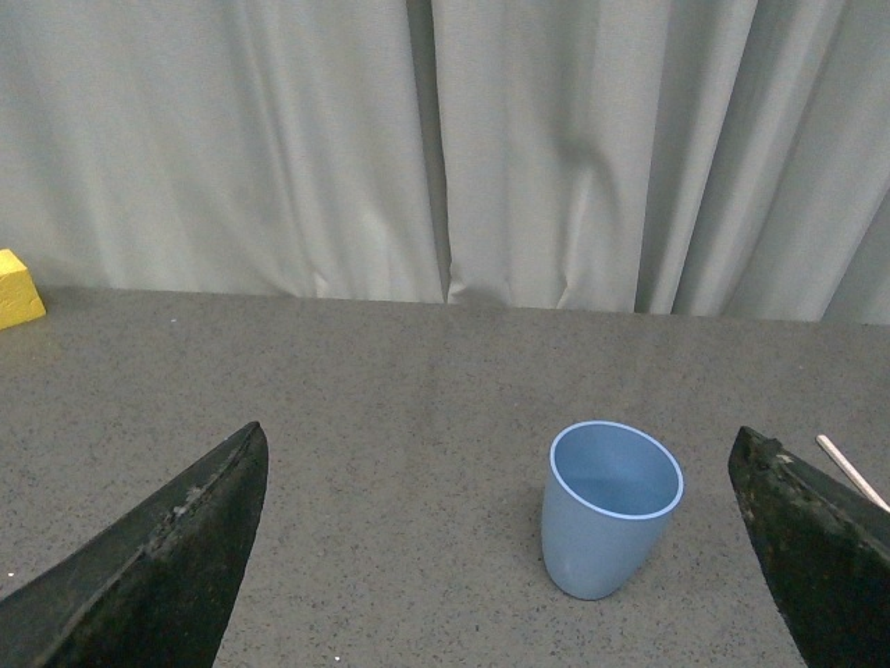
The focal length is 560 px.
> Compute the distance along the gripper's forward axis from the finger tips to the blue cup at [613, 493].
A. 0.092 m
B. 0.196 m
B
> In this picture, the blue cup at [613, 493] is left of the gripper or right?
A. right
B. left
A
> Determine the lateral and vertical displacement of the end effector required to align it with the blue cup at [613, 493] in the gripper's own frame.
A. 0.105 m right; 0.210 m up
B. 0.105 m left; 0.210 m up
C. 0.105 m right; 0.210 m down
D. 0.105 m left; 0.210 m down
C
